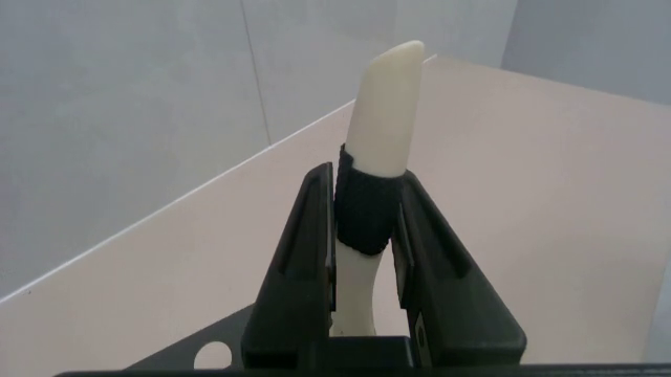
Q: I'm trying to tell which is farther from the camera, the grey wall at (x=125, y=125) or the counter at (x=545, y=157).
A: counter
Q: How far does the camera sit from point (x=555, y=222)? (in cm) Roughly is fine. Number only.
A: 48
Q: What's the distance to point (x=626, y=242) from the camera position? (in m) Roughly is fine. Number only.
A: 0.45
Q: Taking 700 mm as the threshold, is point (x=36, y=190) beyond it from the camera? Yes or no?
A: no
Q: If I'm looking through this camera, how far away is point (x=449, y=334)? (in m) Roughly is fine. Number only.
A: 0.06
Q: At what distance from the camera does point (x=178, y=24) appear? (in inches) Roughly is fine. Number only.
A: 17
